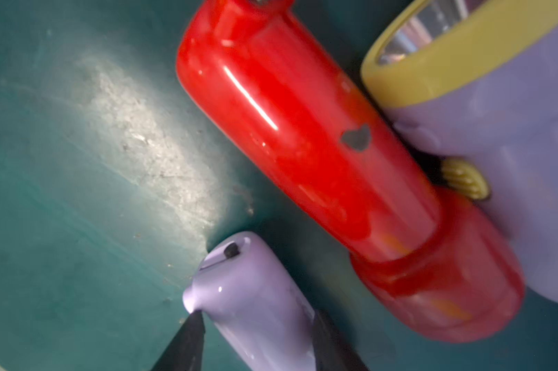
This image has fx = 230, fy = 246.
The end effector points straight at the red flashlight at pixel (434, 260) after shifting 57 millimeters to the right and 40 millimeters up.
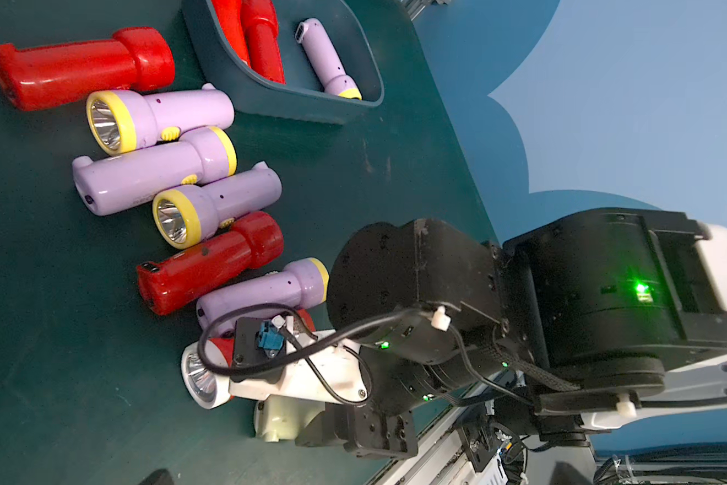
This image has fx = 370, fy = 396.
The end effector points straight at the lilac flashlight at pixel (117, 182) after shifting 175 millimeters to the left and 10 millimeters up.
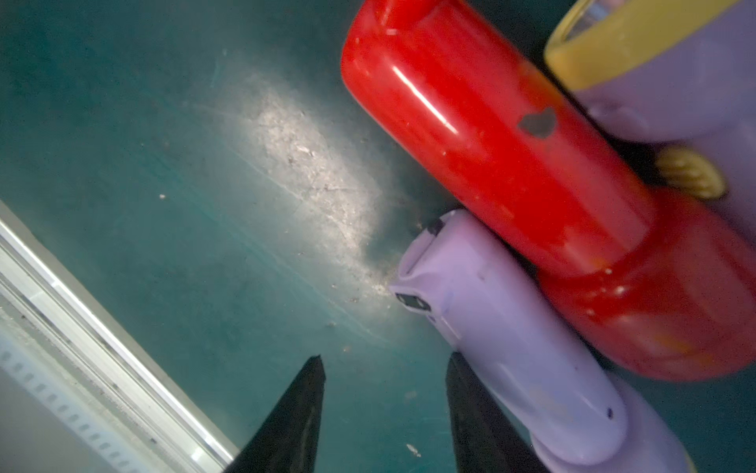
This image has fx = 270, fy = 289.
The end effector points straight at the red flashlight at pixel (647, 270) after shifting 67 millimeters to the right and 50 millimeters up.
